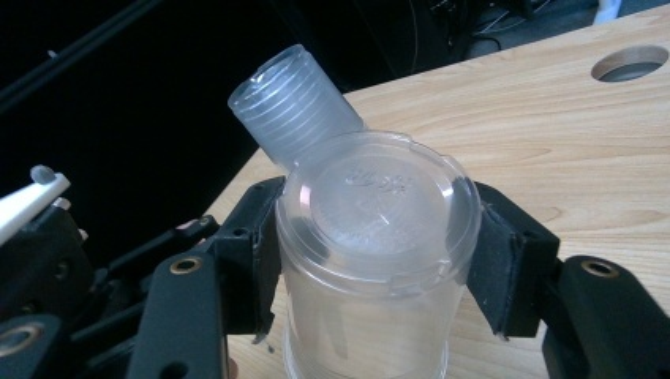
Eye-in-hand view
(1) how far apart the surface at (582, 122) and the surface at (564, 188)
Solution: About 73 millimetres, straight-line.
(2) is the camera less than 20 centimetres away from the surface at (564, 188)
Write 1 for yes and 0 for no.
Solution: 0
